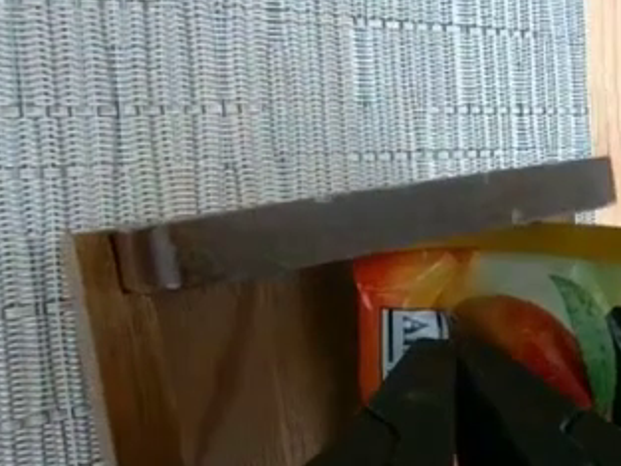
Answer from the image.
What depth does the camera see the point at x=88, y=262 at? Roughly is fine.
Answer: around 0.11 metres
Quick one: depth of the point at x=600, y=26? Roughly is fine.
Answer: around 0.17 metres
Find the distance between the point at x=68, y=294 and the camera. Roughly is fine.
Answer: around 0.12 metres
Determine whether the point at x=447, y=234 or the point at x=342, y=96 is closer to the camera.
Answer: the point at x=447, y=234
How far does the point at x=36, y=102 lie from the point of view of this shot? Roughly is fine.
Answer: around 0.12 metres
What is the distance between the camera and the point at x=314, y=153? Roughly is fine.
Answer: around 0.14 metres
